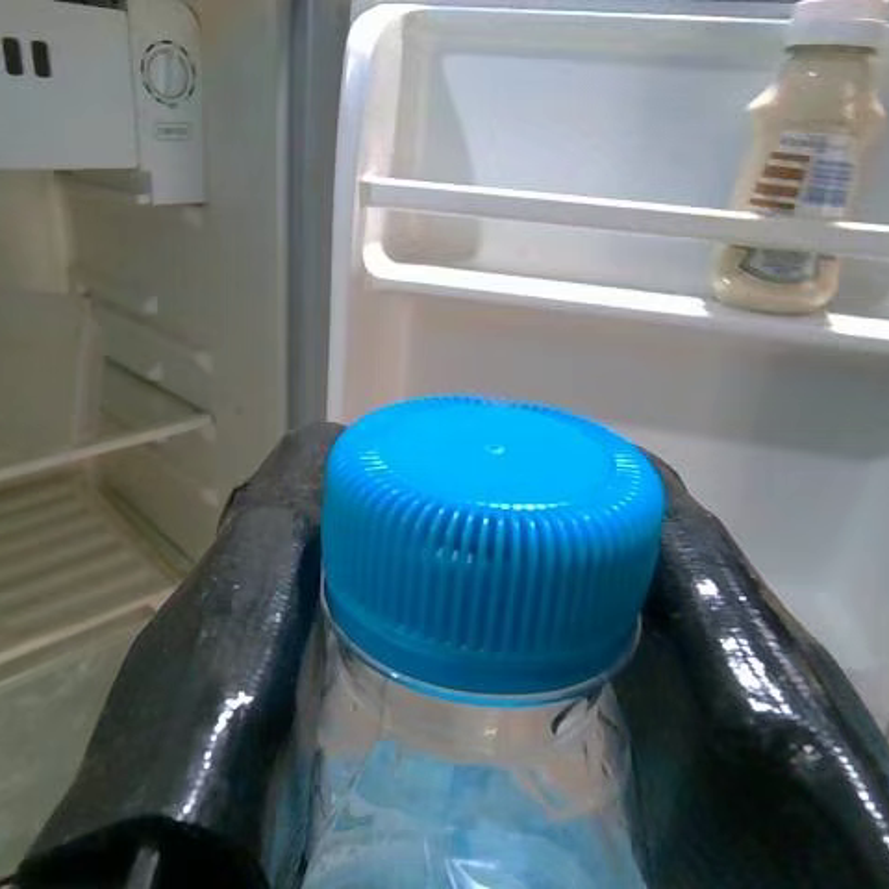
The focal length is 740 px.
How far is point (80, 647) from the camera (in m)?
0.629
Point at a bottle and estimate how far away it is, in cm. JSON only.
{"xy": [821, 119], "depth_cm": 31.8}
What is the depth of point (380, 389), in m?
0.481
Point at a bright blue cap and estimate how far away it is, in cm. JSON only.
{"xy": [495, 526], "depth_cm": 5.9}
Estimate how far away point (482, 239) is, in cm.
41.8
